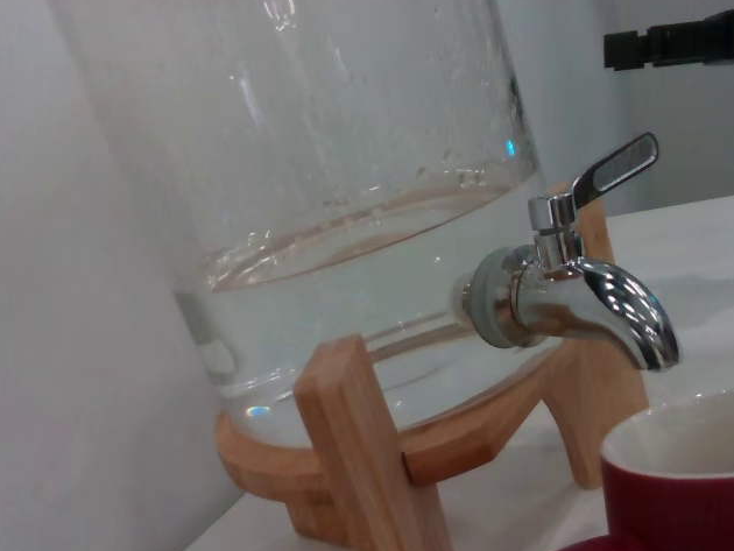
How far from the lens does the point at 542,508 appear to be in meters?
0.341

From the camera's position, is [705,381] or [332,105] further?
[705,381]

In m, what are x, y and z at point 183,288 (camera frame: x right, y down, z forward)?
(-0.065, 0.005, 0.250)

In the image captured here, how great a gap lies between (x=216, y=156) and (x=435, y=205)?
0.235 feet

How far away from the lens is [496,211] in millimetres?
229

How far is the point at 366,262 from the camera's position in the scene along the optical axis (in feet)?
0.727

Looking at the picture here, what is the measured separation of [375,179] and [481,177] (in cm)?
3.5

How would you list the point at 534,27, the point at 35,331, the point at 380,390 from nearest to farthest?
the point at 380,390
the point at 35,331
the point at 534,27

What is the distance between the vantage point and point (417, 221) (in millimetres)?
222

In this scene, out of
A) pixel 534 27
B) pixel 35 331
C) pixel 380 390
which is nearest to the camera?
pixel 380 390

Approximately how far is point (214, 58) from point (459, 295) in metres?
0.107

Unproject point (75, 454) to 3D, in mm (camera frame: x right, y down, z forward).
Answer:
(-152, 94, 373)

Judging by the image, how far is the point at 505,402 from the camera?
0.234 meters

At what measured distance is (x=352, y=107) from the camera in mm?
217

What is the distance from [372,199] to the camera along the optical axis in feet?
0.722

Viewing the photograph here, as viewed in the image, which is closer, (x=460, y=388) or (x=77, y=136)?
(x=460, y=388)

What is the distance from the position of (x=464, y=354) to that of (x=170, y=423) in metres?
0.244

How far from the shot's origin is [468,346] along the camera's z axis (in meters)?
0.237

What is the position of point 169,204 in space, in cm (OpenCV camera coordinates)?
(-6.7, -2.4, 24.2)

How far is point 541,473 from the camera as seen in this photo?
368mm

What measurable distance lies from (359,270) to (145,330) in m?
0.230

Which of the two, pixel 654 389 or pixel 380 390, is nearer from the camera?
pixel 380 390

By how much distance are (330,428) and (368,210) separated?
0.069m
